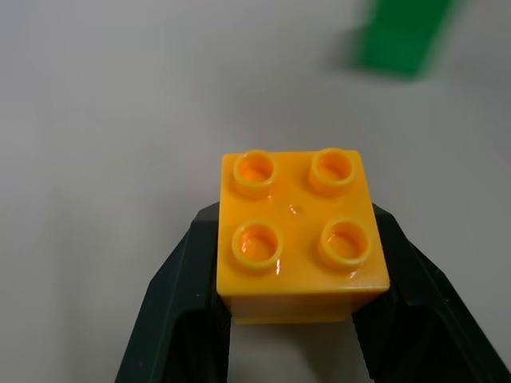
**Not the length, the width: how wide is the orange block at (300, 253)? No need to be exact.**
Something like 3 cm.

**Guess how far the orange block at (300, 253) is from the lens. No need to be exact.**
Roughly 7 cm from the viewpoint.

